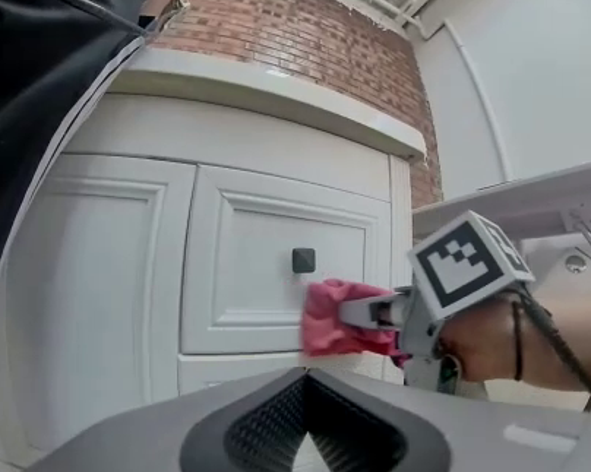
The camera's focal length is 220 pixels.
Q1. dist the counter near [271, 94] to pixel [350, 263]? A rough figure will do.
A1. About 26 cm, straight-line.

Q2. distance pixel [258, 238] and pixel [449, 209]
A rough figure will do.
A2. Roughly 55 cm in a straight line.

Q3. So is the counter near [271, 94] further from the camera than 20 cm, would you say? (yes/no)
A3. yes

Q4. Say the depth of pixel [449, 209]. A rough figure will do.
A4. The depth is 54 cm.

Q5. Camera distance of pixel [116, 333]? A rough figure will do.
A5. Looks like 19 cm.

